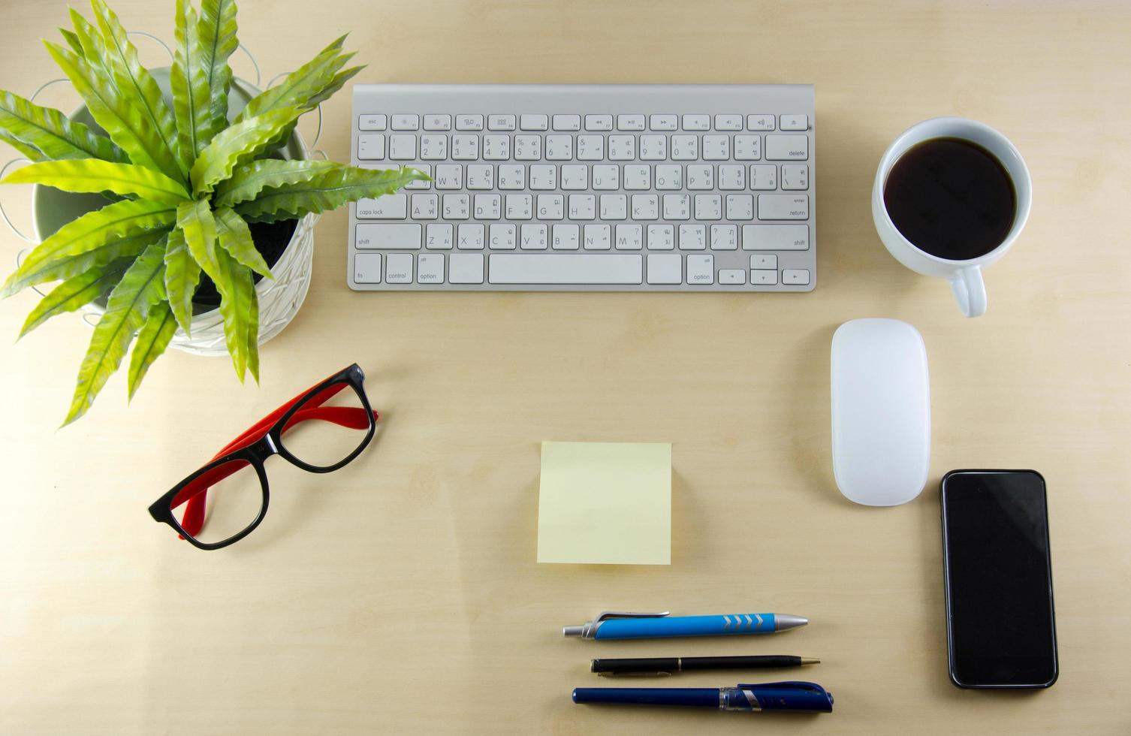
| the blue pen at (719, 698) range from camera | 59cm. |
| the eyeglasses at (242, 460) observed depth | 61cm. |
| range the black smartphone at (999, 579) to the black pen at (693, 664) | 18cm. |
| measured distance the blue pen at (719, 698) to the eyeglasses at (242, 460) | 31cm. |
| est. distance the spot at pixel (927, 466) to the aluminum keyboard at (588, 187) | 26cm. |
